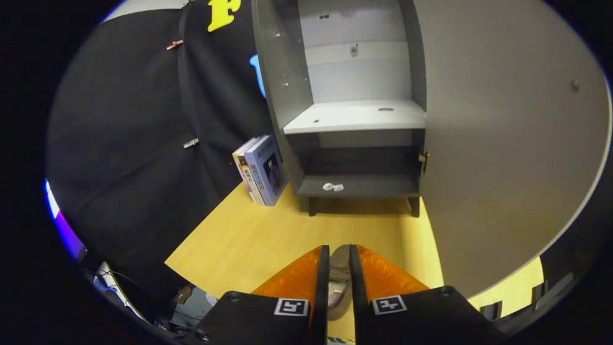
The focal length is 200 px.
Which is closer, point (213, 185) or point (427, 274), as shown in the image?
point (427, 274)

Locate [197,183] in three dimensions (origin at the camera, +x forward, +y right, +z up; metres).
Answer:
(1.026, -0.628, -0.077)

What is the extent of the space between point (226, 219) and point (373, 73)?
76.5 centimetres

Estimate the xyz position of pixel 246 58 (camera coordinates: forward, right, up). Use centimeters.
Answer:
(73.4, -29.5, 57.5)

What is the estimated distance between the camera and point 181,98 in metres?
0.857

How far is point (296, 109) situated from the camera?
52.1 centimetres

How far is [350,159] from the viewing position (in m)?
0.654

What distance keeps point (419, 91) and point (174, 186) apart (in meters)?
1.132

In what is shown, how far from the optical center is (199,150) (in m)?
1.031

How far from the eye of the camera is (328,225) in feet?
1.942

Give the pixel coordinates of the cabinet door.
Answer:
[502,137]

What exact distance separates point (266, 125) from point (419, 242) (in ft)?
2.740

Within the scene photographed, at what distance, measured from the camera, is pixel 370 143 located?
2.321 ft

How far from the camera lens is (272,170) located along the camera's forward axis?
724mm

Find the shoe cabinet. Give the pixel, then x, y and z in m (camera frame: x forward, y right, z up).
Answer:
[283, 88], at (0.443, -0.062, 0.231)

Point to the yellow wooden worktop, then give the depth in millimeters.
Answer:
(259, 234), 600 millimeters

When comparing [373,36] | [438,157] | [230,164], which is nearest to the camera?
[438,157]

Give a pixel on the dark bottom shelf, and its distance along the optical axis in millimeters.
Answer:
(362, 184), 525 millimeters

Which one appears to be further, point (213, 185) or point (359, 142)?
point (213, 185)

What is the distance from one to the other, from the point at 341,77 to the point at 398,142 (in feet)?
1.119

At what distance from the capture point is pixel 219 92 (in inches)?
32.83
